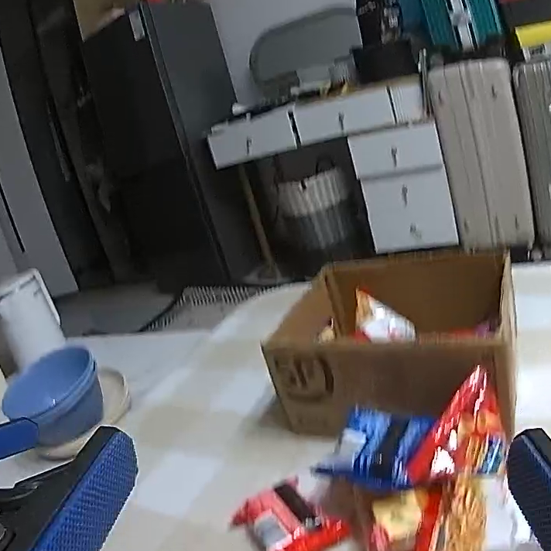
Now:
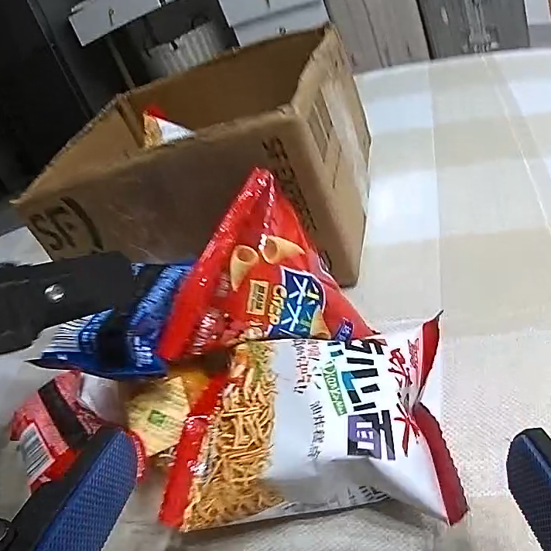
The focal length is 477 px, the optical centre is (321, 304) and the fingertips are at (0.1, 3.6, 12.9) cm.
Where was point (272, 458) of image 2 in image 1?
[486, 541]
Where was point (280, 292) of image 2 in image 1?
[484, 447]
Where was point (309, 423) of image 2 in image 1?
[508, 523]
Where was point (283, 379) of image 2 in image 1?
[491, 498]
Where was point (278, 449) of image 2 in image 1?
[490, 536]
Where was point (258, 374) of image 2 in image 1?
[474, 494]
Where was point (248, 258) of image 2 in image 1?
[468, 426]
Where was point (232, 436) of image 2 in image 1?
[459, 527]
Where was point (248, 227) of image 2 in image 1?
[468, 406]
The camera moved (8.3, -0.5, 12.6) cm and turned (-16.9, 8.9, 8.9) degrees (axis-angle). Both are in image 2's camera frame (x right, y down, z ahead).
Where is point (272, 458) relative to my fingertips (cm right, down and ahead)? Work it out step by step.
Match in image 1: (486, 541)
Lens distortion: too large to triangulate
Depth by eye ≈ 14.7 cm
Right of the camera ≈ -1.6 cm
Down from the camera ≈ 4.9 cm
From the fingertips = (right, down, depth) - fingertips = (-1.6, 4.9, 14.7) - (0.1, 3.6, 12.9) = (-1.7, 1.3, 1.8) cm
If I closed now, would that point be between the fingertips? maybe
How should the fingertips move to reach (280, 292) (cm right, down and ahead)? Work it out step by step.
Match in image 1: (484, 447)
Lens distortion: too large to triangulate
Depth by eye ≈ 19.2 cm
Right of the camera = (x - centre x) · depth / focal length = (280 - 321) · 19.2 / 477 = -1.7 cm
Down from the camera = (y - centre y) · depth / focal length = (292 - 304) · 19.2 / 477 = -0.5 cm
From the fingertips = (right, down, depth) - fingertips = (-1.7, -0.5, 19.2) - (0.1, 3.6, 12.9) = (-1.8, -4.1, 6.3) cm
If I closed now, would that point be between the fingertips? no
